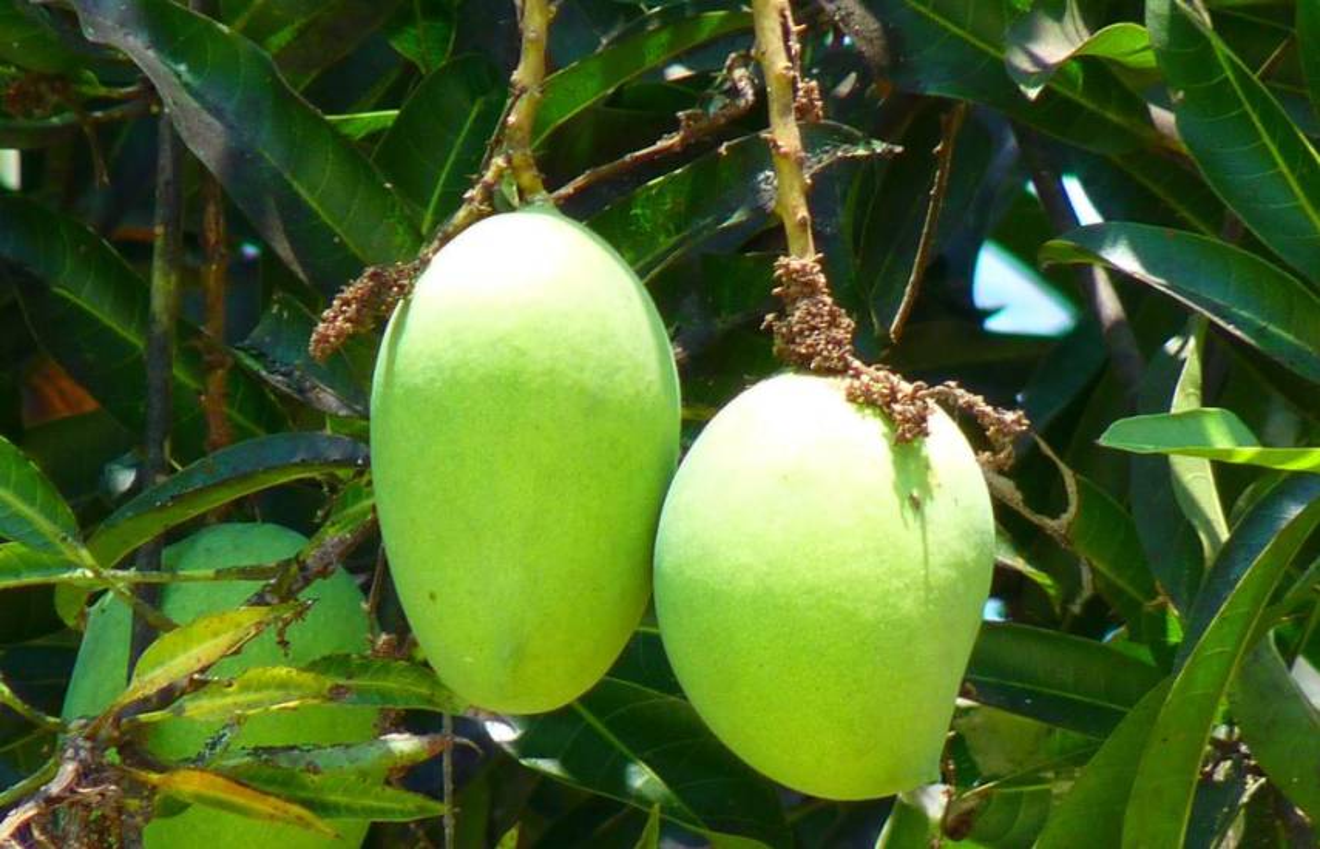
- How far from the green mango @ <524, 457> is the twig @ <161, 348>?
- 22.2 cm.
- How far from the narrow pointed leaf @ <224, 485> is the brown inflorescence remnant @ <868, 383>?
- 20.1 cm.
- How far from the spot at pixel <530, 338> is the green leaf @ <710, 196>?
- 16.1 cm.
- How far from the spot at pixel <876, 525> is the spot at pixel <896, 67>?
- 24.7 cm.
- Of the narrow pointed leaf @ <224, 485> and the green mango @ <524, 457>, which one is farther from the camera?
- The narrow pointed leaf.
